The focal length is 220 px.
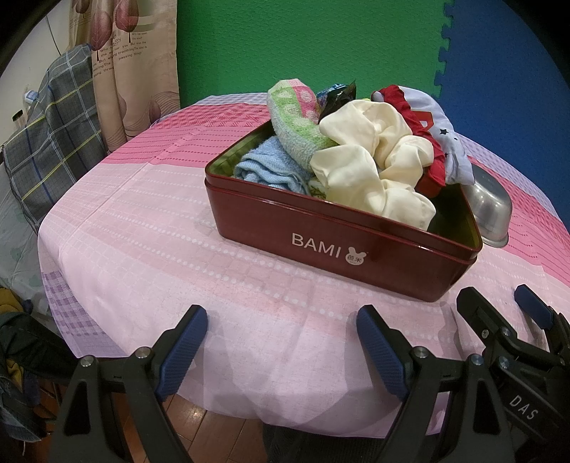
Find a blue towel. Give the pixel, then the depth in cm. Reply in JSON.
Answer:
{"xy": [267, 167], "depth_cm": 15.0}

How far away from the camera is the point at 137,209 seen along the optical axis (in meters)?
0.177

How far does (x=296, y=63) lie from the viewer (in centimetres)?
40.1

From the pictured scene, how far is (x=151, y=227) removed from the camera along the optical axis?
161mm

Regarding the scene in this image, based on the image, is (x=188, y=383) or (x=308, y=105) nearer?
(x=188, y=383)

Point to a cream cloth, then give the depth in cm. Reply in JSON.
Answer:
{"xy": [371, 171], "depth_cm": 9.8}

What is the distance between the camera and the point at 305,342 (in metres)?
0.105

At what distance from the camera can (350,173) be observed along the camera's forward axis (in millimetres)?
104

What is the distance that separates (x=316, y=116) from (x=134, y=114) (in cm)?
55.0

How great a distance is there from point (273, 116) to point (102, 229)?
0.194m

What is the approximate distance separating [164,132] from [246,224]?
1.119 feet

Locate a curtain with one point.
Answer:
[128, 64]

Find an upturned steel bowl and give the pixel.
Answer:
(488,210)

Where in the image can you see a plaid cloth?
(50, 132)

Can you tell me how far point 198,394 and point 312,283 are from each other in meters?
0.092

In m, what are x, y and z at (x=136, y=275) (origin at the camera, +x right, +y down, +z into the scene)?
(-0.103, 0.022, 0.129)

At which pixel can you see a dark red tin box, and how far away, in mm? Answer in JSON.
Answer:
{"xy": [331, 242], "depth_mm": 115}

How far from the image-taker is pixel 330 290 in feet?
0.410

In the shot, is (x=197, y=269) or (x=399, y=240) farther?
(x=197, y=269)

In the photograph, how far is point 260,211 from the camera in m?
0.120

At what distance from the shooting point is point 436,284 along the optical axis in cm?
10.3

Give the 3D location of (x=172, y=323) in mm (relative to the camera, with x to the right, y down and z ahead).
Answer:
(-63, 45, 109)

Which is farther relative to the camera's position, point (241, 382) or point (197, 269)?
point (197, 269)
